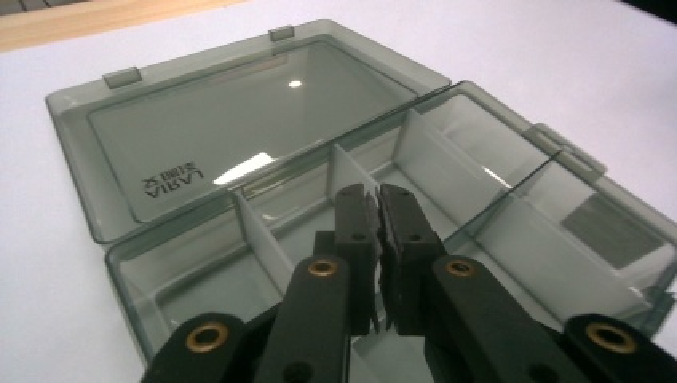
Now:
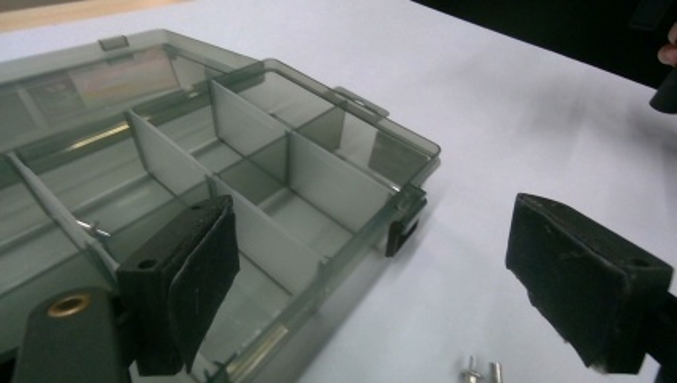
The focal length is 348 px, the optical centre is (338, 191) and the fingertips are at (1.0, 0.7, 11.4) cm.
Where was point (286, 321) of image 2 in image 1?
out of view
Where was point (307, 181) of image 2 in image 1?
[497, 237]
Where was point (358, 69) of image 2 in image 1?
[533, 83]
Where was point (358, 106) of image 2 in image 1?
[570, 156]
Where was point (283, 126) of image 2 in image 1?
[496, 182]
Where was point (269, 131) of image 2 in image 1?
[473, 181]
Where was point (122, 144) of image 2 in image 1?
[315, 170]
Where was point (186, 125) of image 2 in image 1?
[369, 149]
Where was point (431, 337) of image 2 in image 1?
out of view
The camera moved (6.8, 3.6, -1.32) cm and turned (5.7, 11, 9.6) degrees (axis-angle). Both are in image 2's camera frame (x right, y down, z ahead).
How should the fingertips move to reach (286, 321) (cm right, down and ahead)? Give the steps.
Match in image 1: out of view, so can't triangulate
Estimated depth: about 11.3 cm
Right of the camera = (x - centre x) * depth / focal length = (286 - 338) * 11.3 / 348 = -1.7 cm
Down from the camera = (y - centre y) * depth / focal length = (321 - 191) * 11.3 / 348 = 4.2 cm
From the fingertips = (right, down, depth) - fingertips = (-1.7, 4.2, 11.3) - (1.0, 0.7, 11.4) = (-2.7, 3.5, -0.1) cm
Between the fingers? no
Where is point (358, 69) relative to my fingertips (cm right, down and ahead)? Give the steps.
Match in image 1: (533, 83)
Lens distortion: small
With the camera's turn undone = (533, 83) rotated by (-5.7, -11, -9.6) degrees = (434, 104)
Shift in x = 434 - 358 = 76 px
Pixels from centre = 434 - 338 = 96 px
Depth = (focal length * move right - pixels from centre * move ahead) / shift = (348 * 6.8 - 96 * (-1.32)) / 76 = (2366.4 - (-126.72)) / 76 = 2493.12 / 76 = 32.8 cm
Right of the camera = (x - centre x) * depth / focal length = (358 - 338) * 32.8 / 348 = 1.9 cm
Down from the camera = (y - centre y) * depth / focal length = (69 - 191) * 32.8 / 348 = -11.5 cm
From the fingertips = (right, down, depth) - fingertips = (1.9, -11.5, 32.8) - (1.0, 0.7, 11.4) = (0.9, -12.2, 21.4) cm
Between the fingers? no
